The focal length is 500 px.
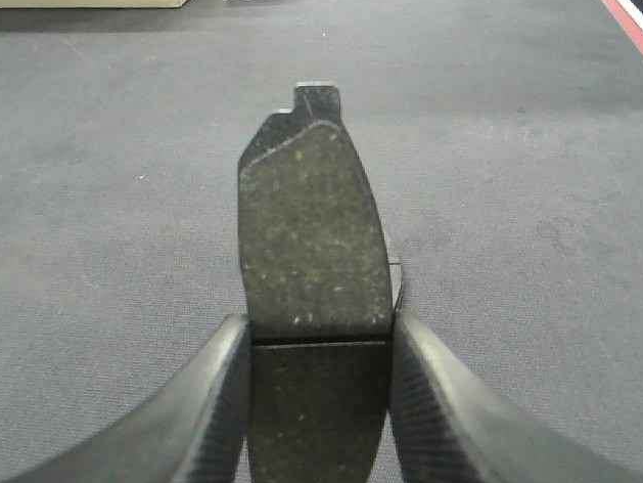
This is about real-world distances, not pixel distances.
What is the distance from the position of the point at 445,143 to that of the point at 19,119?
56.1 centimetres

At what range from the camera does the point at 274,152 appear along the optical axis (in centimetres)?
11.9

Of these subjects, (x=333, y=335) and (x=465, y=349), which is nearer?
(x=333, y=335)

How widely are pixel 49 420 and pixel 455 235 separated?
0.352m

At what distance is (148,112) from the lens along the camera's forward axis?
0.673 meters

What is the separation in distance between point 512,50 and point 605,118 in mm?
205

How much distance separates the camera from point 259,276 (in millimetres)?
117

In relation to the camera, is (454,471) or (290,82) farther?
(290,82)

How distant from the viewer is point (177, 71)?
76.1 cm

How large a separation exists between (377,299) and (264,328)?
0.088 feet

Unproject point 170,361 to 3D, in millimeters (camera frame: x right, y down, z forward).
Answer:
(-114, 91, 387)

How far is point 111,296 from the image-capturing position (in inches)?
17.30

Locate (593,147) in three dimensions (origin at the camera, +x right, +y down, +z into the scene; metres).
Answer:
(0.291, -0.100, 0.543)

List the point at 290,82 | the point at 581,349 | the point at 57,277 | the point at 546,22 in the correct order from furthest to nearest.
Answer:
1. the point at 546,22
2. the point at 290,82
3. the point at 57,277
4. the point at 581,349

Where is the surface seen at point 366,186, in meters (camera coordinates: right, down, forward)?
(0.011, -0.013, 0.120)

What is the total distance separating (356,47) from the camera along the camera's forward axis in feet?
2.550

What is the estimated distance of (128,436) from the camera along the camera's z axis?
0.243ft

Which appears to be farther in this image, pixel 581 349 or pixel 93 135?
pixel 93 135

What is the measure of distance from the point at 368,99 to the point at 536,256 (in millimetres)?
321

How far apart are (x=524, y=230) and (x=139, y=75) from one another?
23.51 inches

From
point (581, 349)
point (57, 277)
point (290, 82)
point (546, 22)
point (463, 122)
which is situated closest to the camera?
point (581, 349)

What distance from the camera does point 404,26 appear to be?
2.716ft

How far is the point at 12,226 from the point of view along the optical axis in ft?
1.693
